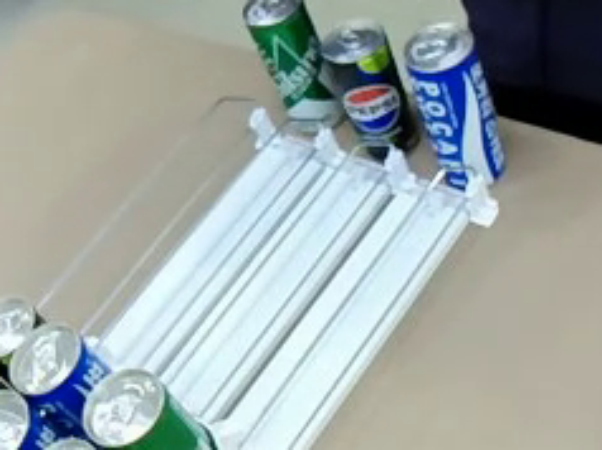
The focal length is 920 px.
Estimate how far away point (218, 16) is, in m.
2.401
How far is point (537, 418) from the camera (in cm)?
59.3
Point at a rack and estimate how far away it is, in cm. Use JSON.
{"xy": [269, 254], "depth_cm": 78.7}
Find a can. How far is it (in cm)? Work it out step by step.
Position in the image: (443, 64)
Endpoints: (419, 115), (490, 95)
Size in pixels = √((490 - 419)² + (115 - 95)²) = 74 px
Real size ≈ 5.3 cm
Depth = focal length · real size / size in pixels = 920 · 5.3 / 74 = 65.9 cm
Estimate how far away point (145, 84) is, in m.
1.028
